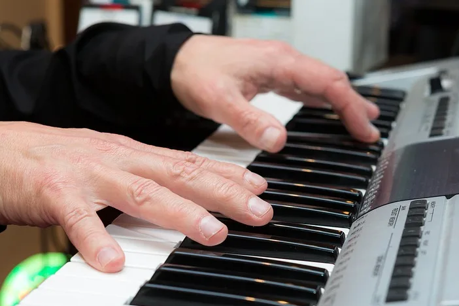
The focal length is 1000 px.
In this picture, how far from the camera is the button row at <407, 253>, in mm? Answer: About 457 mm.
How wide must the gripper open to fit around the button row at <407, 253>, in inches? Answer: Looks like 0.3 in.
